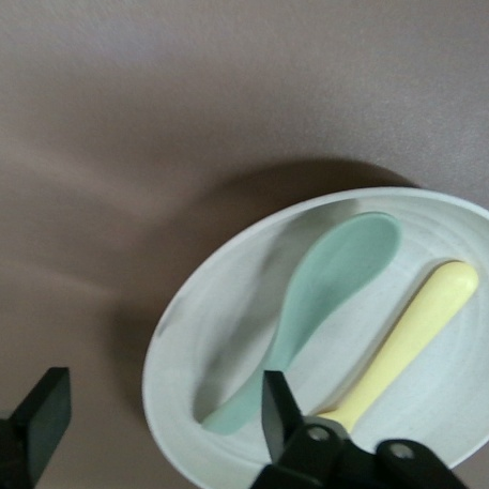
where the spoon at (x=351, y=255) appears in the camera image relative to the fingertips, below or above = Above.
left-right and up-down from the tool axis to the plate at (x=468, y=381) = Right: 170 millimetres, down: 23 millimetres.
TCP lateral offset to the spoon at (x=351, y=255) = Right: 82 millimetres.
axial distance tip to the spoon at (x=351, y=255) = 26 millimetres.
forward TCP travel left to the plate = 71 millimetres.
